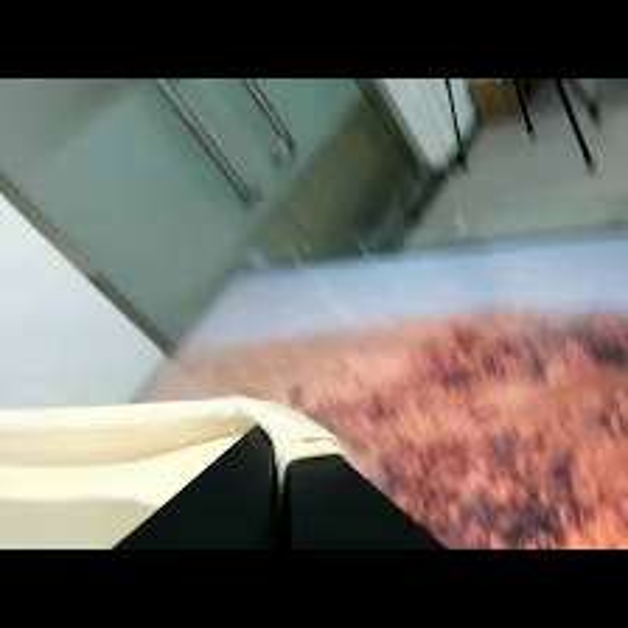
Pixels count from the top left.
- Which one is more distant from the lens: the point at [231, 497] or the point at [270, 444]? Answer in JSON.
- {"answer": "point at [270, 444]"}
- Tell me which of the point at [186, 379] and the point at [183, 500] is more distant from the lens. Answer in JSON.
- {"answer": "point at [186, 379]"}
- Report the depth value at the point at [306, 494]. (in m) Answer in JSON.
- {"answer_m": 0.143}
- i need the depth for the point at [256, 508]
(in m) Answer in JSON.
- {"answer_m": 0.136}
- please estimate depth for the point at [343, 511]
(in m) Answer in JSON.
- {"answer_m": 0.133}
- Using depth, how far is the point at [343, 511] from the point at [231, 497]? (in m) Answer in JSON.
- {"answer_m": 0.024}
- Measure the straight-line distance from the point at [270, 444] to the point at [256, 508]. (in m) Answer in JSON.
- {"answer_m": 0.036}
